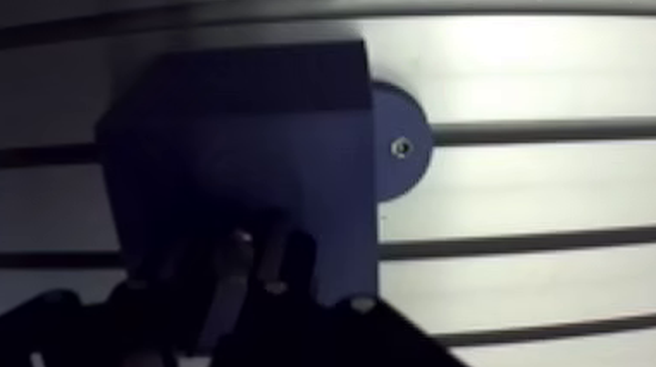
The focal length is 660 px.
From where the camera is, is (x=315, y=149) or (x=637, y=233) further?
(x=637, y=233)

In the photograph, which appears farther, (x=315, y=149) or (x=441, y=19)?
(x=441, y=19)

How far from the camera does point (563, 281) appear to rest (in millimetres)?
272

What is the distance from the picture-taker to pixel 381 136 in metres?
0.23

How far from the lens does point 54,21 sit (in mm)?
231

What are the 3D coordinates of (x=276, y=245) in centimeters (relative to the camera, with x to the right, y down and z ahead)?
(-1.3, 1.6, 16.5)

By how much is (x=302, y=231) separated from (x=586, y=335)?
17.7 cm

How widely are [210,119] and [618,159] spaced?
0.537 feet

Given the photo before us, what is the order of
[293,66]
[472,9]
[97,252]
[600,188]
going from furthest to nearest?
[97,252] → [600,188] → [472,9] → [293,66]

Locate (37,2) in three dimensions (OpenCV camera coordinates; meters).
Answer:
(-0.107, -0.066, 0.220)

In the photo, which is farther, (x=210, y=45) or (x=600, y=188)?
(x=600, y=188)

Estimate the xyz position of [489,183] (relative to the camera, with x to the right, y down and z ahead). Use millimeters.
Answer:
(62, 0, 250)

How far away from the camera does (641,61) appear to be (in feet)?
0.74

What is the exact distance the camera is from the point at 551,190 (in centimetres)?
25.1

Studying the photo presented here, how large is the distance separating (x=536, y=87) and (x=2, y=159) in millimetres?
218

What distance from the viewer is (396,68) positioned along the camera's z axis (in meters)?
0.23

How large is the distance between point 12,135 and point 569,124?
0.725 feet

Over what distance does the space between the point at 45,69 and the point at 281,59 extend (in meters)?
0.10

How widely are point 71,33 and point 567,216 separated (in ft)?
0.68

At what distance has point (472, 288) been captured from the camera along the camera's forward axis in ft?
0.90

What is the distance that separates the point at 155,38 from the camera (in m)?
0.23

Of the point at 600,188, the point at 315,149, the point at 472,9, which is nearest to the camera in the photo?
the point at 315,149

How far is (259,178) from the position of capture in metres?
0.17
